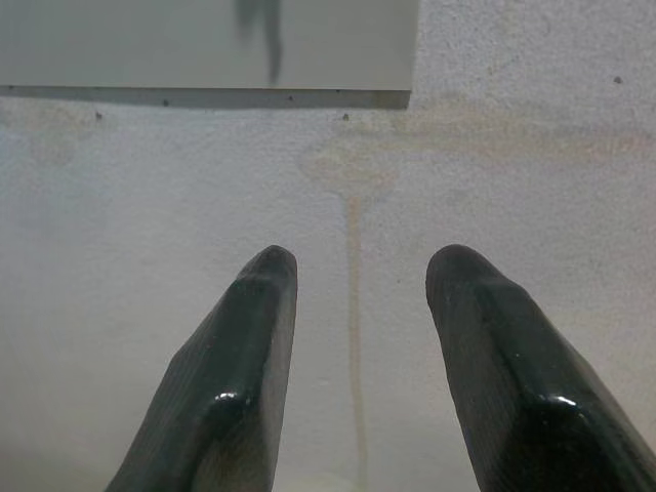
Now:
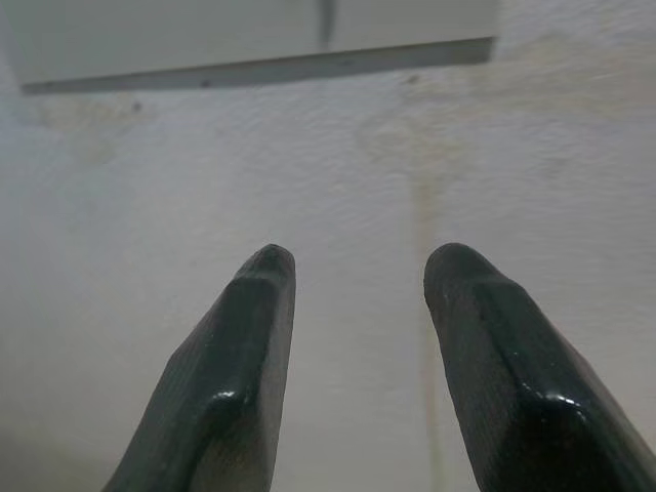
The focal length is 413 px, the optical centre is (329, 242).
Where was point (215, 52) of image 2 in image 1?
[176, 77]
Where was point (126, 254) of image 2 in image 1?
[79, 251]
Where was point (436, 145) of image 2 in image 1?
[363, 172]
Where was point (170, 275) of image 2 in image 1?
[122, 272]
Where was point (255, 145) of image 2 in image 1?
[208, 160]
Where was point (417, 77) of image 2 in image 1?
[348, 115]
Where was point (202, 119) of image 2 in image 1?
[160, 133]
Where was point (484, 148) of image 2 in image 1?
[401, 177]
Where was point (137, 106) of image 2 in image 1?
[99, 116]
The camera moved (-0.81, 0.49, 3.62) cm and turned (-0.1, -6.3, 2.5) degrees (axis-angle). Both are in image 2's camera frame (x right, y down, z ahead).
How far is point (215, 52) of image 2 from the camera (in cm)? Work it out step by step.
Same point in image 1: (176, 77)
Lens distortion: small
Corrected for the turn = (176, 77) rotated by (0.1, 6.3, -2.5) degrees = (219, 87)
Disparity in y = 87 − 52 = 35 px
Pixels from centre = 87 − 242 = -155 px
Depth = (focal length × move down − pixels from centre × move ahead) ÷ disparity = (413 × 0.49 − (-155) × 3.62) ÷ 35 = (202.37 − (-561.1)) ÷ 35 = 763.47 ÷ 35 = 21.8 cm
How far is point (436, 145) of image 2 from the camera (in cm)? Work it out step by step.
Same point in image 1: (363, 172)
Lens distortion: small
Corrected for the turn = (363, 172) rotated by (0.1, 6.3, -2.5) degrees = (406, 168)
Disparity in x = 406 − 436 = -30 px
Pixels from centre = 406 − 329 = 77 px
Depth = (focal length × move right − pixels from centre × move ahead) ÷ disparity = (413 × (-0.81) − 77 × 3.62) ÷ (-30) = (-334.53 − 278.74) ÷ (-30) = -613.27 ÷ (-30) = 20.4 cm
